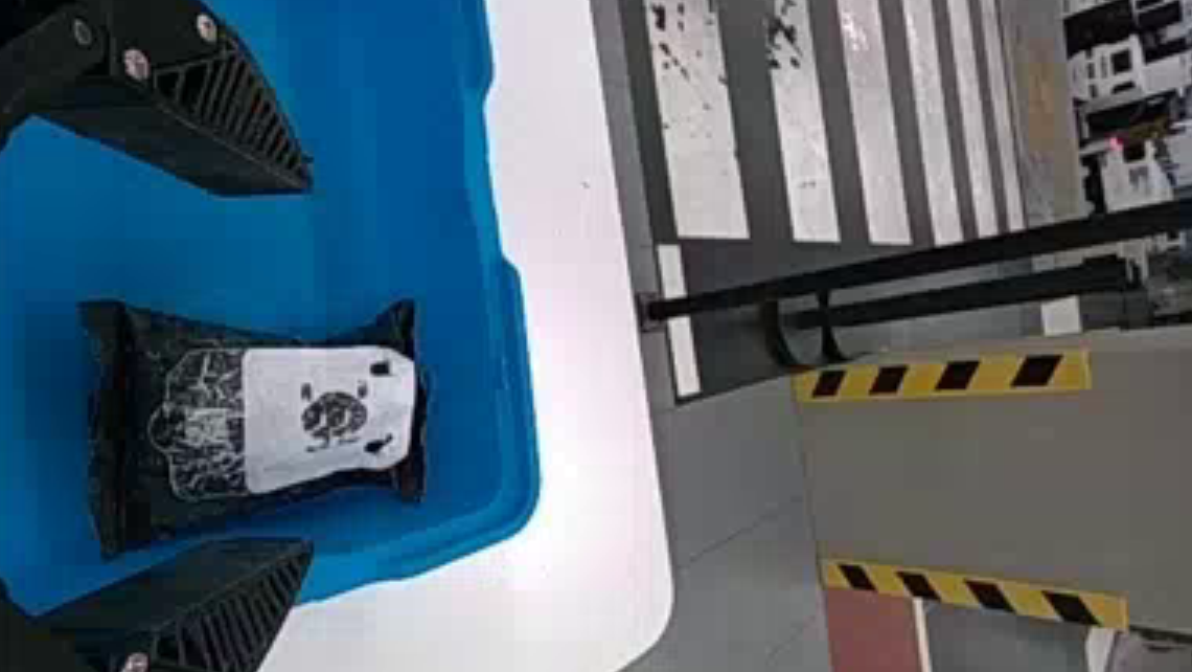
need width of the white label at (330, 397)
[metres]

0.063

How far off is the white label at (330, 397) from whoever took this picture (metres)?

0.261

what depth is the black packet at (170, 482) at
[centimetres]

24.2

